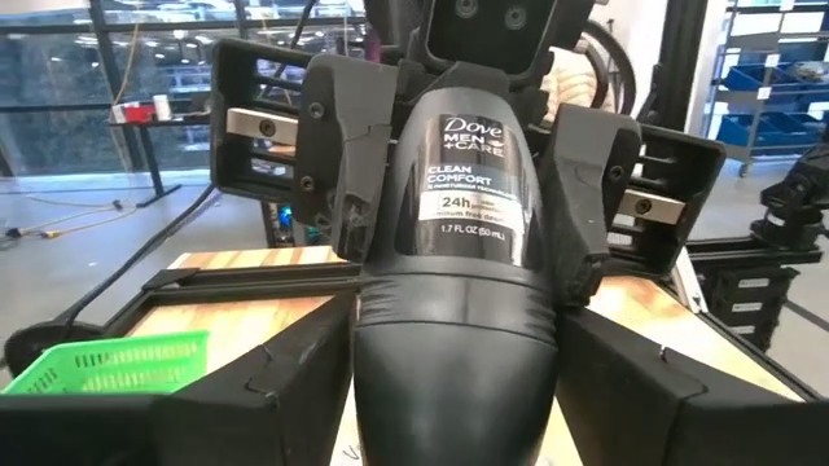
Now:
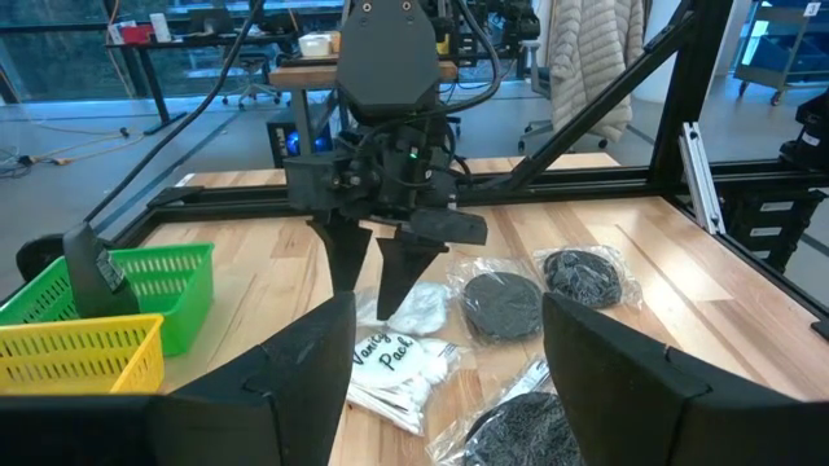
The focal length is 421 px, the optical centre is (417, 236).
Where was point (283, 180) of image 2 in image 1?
[277, 260]
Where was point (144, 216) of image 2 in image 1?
[138, 299]
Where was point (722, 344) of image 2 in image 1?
hidden
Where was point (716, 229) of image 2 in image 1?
[699, 308]
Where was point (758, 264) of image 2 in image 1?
[740, 342]
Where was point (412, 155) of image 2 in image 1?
hidden
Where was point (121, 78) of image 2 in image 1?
[119, 152]
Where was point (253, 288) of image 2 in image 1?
hidden
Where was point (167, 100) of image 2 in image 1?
[163, 173]
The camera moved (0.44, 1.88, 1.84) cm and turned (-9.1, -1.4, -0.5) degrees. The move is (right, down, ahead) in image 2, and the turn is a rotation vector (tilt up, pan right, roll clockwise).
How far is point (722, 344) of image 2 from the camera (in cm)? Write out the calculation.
Same point in image 1: hidden, so can't triangulate
Depth by eye ≈ 35.6 cm
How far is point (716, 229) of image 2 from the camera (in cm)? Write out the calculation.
Same point in image 1: (699, 308)
Lens distortion: small
Without the rotation = (699, 308) rotated by (9.1, 1.4, 0.5) degrees = (709, 244)
Shift in y = 244 − 229 = 15 px
Pixels from centre = 244 − 236 = 8 px
Depth = (focal length × move down − pixels from centre × move ahead) ÷ shift = (421 × 1.88 − 8 × 1.84) ÷ 15 = (791.48 − 14.72) ÷ 15 = 776.76 ÷ 15 = 51.8 cm
